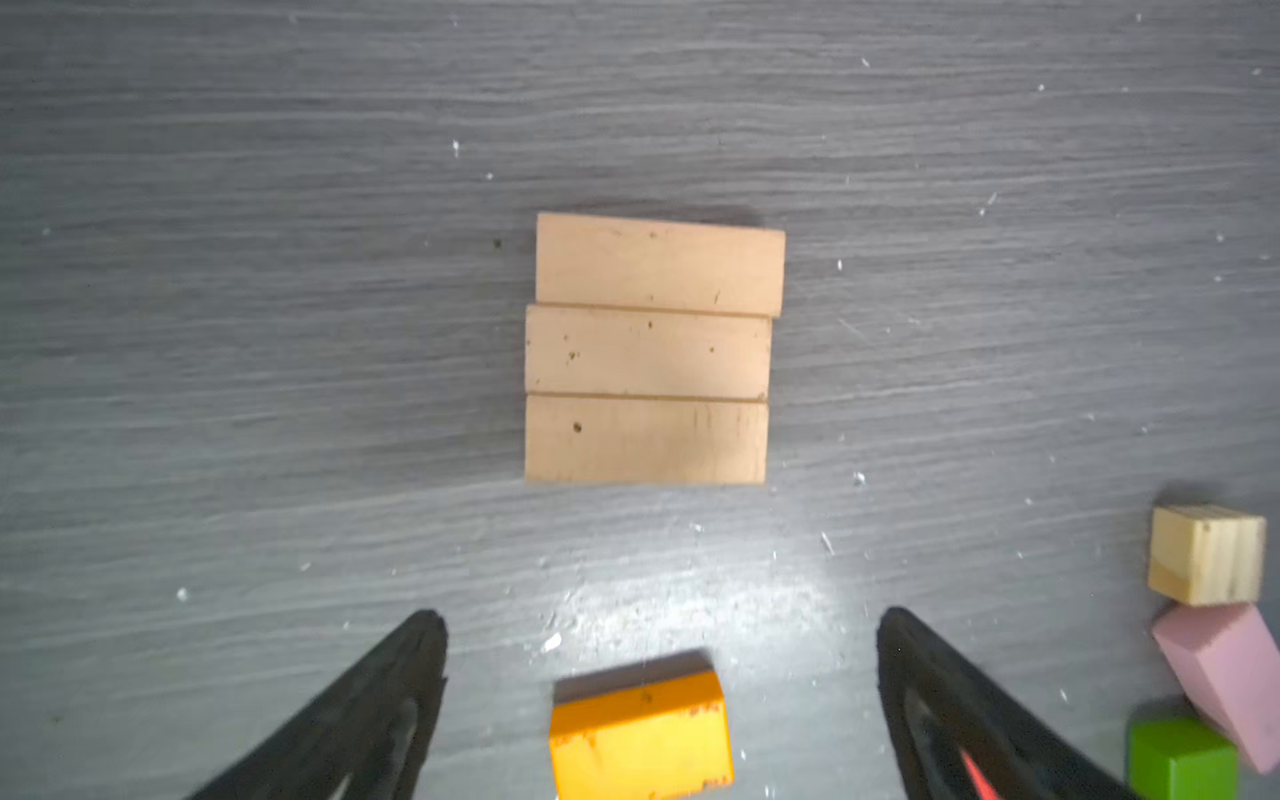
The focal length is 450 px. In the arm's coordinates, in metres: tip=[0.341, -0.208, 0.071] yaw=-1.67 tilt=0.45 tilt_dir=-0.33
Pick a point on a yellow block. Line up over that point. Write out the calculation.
Yellow block: at (637, 743)
Going straight down, the gripper lands at: (629, 538)
Gap right in the image ≈ 0.002 m
Gap up in the image ≈ -0.058 m
Image right, in the arm's axes = (cos(yaw), sin(yaw)) = (cos(-1.67), sin(-1.67)) = (-0.099, -0.995)
Image up, in the arm's axes = (-sin(yaw), cos(yaw)) = (0.995, -0.099)
Move = gap right * image right + gap up * image up = 0.002 * (-0.099, -0.995) + (-0.058) * (0.995, -0.099) = (-0.058, 0.004) m
Target = tip + move = (0.341, -0.208) + (-0.058, 0.004) = (0.283, -0.204) m
Length of the move = sqrt((-0.058)^2 + 0.004^2) = 0.058 m
Lined up before the move (within 0.02 m)? 0.058 >= 0.02, so no
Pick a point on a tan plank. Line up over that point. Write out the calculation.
Tan plank: at (593, 351)
Going straight down, the gripper lands at: (629, 538)
Gap right in the image ≈ -0.012 m
Gap up in the image ≈ 0.059 m
Image right, in the arm's axes = (cos(yaw), sin(yaw)) = (cos(-1.67), sin(-1.67)) = (-0.099, -0.995)
Image up, in the arm's axes = (-sin(yaw), cos(yaw)) = (0.995, -0.099)
Move = gap right * image right + gap up * image up = -0.012 * (-0.099, -0.995) + 0.059 * (0.995, -0.099) = (0.060, 0.006) m
Target = tip + move = (0.341, -0.208) + (0.060, 0.006) = (0.401, -0.202) m
Length of the move = sqrt(0.060^2 + 0.006^2) = 0.060 m
Lined up before the move (within 0.02 m)? 0.060 >= 0.02, so no
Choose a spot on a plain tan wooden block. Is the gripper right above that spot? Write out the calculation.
Plain tan wooden block: at (607, 262)
Going straight down, the gripper lands at: (629, 538)
Gap right in the image ≈ -0.008 m
Gap up in the image ≈ 0.083 m
Image right, in the arm's axes = (cos(yaw), sin(yaw)) = (cos(-1.67), sin(-1.67)) = (-0.099, -0.995)
Image up, in the arm's axes = (-sin(yaw), cos(yaw)) = (0.995, -0.099)
Move = gap right * image right + gap up * image up = -0.008 * (-0.099, -0.995) + 0.083 * (0.995, -0.099) = (0.083, 0.000) m
Target = tip + move = (0.341, -0.208) + (0.083, 0.000) = (0.424, -0.208) m
Length of the move = sqrt(0.083^2 + 0.000^2) = 0.083 m
Lined up (within 0.02 m)? 0.083 >= 0.02, so no
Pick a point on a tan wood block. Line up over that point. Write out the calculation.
Tan wood block: at (1184, 535)
Going straight down, the gripper lands at: (629, 538)
Gap right in the image ≈ 0.201 m
Gap up in the image ≈ -0.003 m
Image right, in the arm's axes = (cos(yaw), sin(yaw)) = (cos(-1.67), sin(-1.67)) = (-0.099, -0.995)
Image up, in the arm's axes = (-sin(yaw), cos(yaw)) = (0.995, -0.099)
Move = gap right * image right + gap up * image up = 0.201 * (-0.099, -0.995) + (-0.003) * (0.995, -0.099) = (-0.023, -0.200) m
Target = tip + move = (0.341, -0.208) + (-0.023, -0.200) = (0.318, -0.408) m
Length of the move = sqrt((-0.023)^2 + (-0.200)^2) = 0.201 m
Lined up before the move (within 0.02 m)? 0.201 >= 0.02, so no
